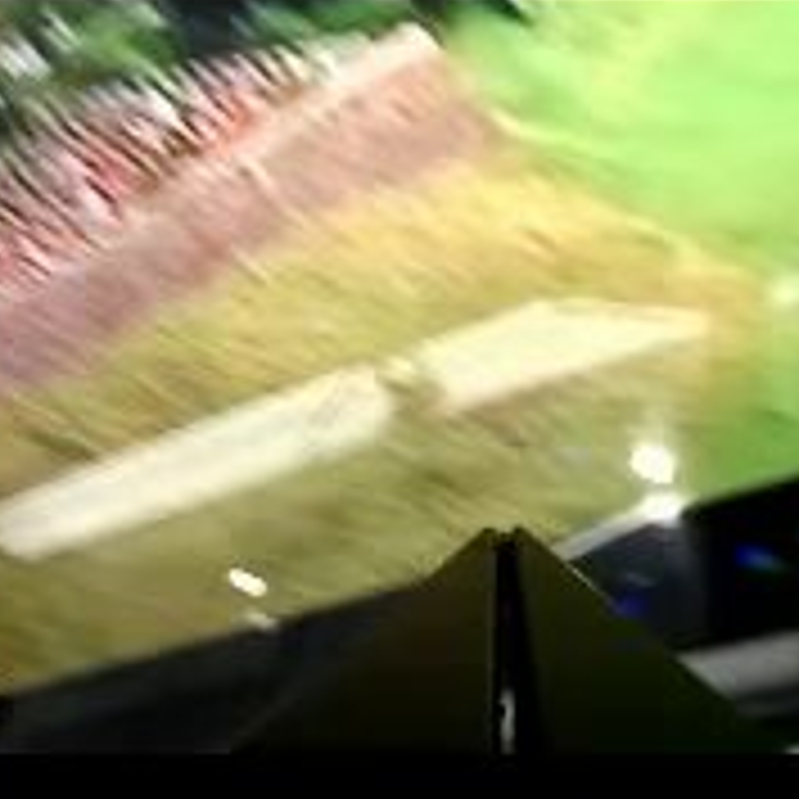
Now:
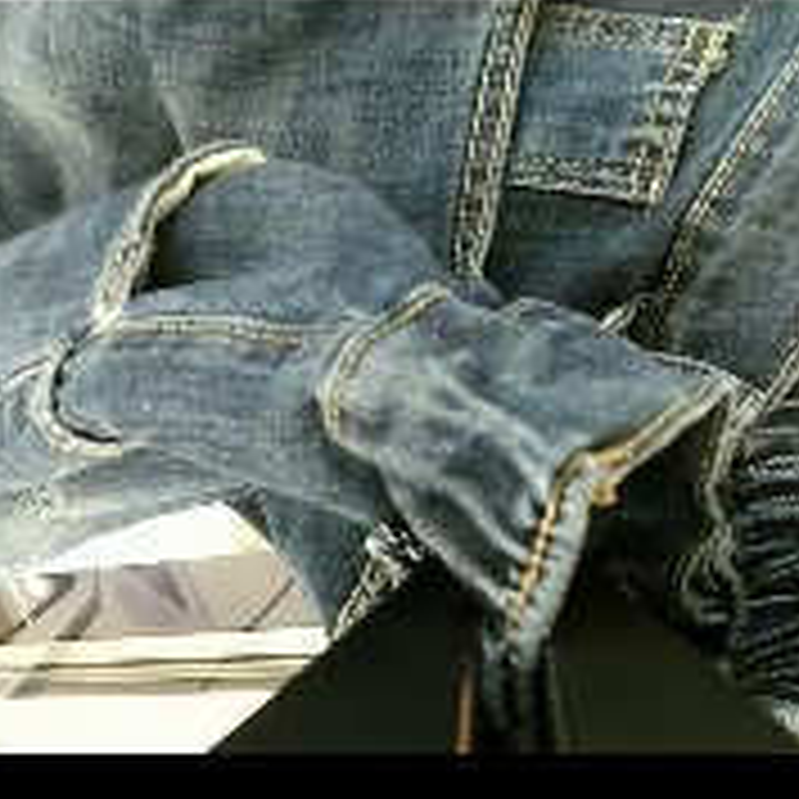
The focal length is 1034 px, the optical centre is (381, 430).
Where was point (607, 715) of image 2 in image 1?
on the gripper
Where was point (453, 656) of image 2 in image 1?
on the gripper
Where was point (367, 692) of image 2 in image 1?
on the gripper
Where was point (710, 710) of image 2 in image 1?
on the gripper
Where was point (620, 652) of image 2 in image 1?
on the gripper
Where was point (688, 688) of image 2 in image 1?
on the gripper
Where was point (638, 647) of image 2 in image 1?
on the gripper
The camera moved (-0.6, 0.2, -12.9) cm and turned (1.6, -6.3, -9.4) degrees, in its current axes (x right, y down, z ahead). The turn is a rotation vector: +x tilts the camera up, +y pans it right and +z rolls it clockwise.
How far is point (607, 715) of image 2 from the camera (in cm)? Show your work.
Same point in image 1: it moves with the camera, so can't triangulate
Depth ≈ 10.5 cm
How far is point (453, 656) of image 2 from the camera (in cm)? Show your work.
Same point in image 1: it moves with the camera, so can't triangulate
Depth ≈ 12.0 cm
